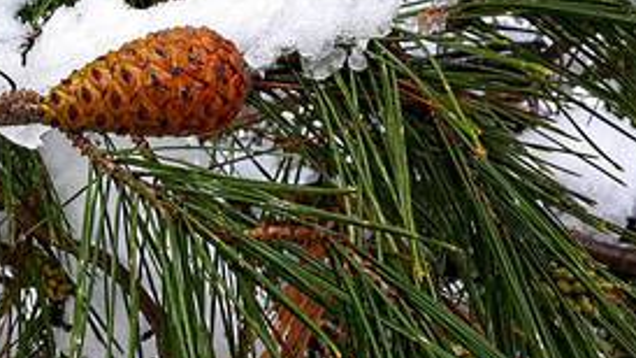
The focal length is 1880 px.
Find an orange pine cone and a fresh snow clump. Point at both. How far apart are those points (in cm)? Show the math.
Orange pine cone: pixel (154, 87), depth ≈ 75.2 cm
Fresh snow clump: pixel (112, 24), depth ≈ 87.8 cm
Difference across the image ≈ 3.1 cm
Depth difference = 87.8 - 75.2 = 12.6 cm
Straight-line distance = √(difference across the image² + depth difference²) = √(3.1² + 12.6²) = 13.0 cm
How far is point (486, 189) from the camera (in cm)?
87.8
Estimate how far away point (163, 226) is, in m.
0.781
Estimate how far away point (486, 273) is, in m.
0.879
